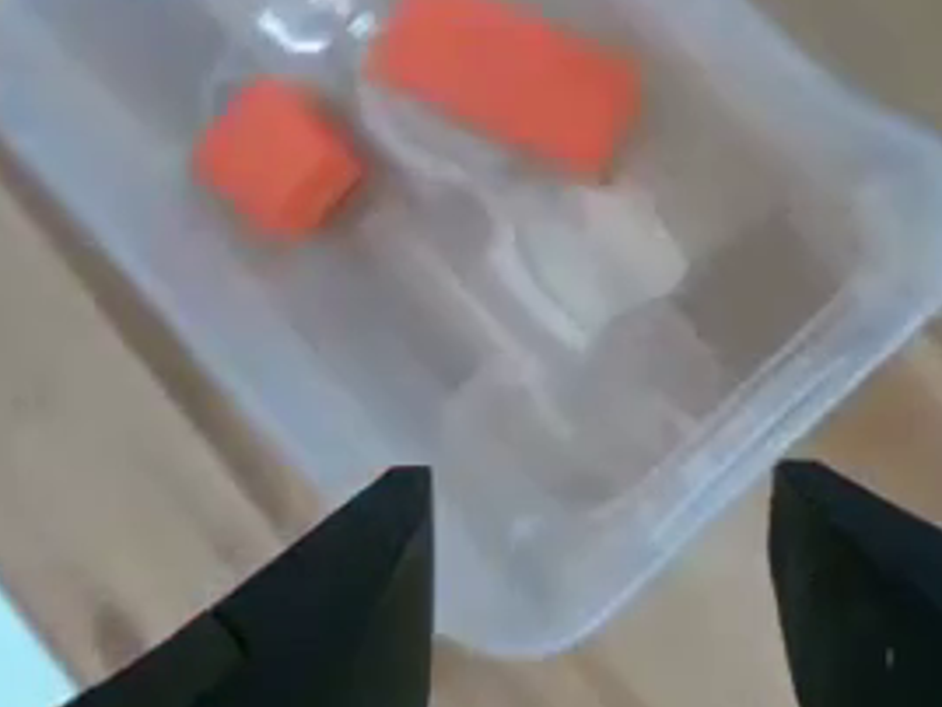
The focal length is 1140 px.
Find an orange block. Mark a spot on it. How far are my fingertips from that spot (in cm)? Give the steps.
Where the fingertips would meet: pixel (616, 509), depth ≈ 10.9 cm
Orange block: pixel (544, 89), depth ≈ 28.2 cm
Forward = object depth - fingertip depth = 28.2 - 10.9 = 17.3 cm
Right of the fingertips ≈ -0.1 cm
Down from the fingertips ≈ -7.5 cm
Distance = sqrt(forward^2 + right^2 + down^2) = sqrt(17.3^2 + (-0.1)^2 + (-7.5)^2) = 18.9 cm
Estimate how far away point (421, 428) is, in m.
0.329
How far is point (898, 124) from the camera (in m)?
0.298
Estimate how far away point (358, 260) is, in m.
0.333
